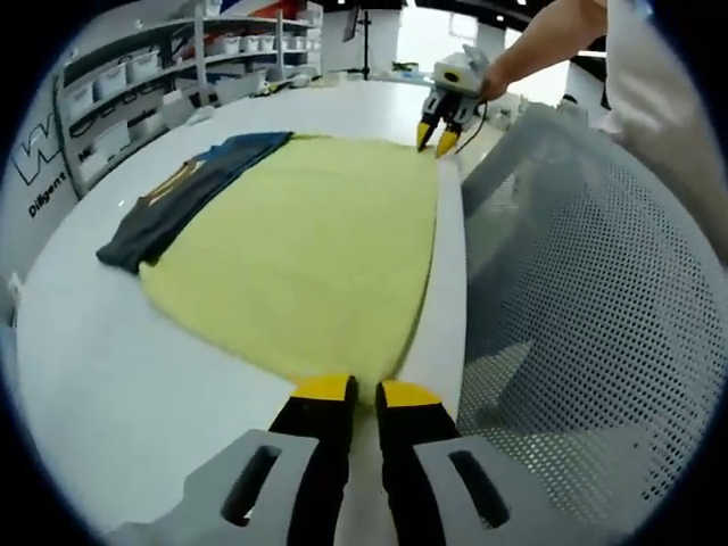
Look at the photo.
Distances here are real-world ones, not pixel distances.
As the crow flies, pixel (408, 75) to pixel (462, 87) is 3562 millimeters.
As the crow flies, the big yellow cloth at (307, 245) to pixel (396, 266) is 73 millimeters.
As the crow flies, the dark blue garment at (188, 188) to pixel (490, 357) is 392 millimeters.
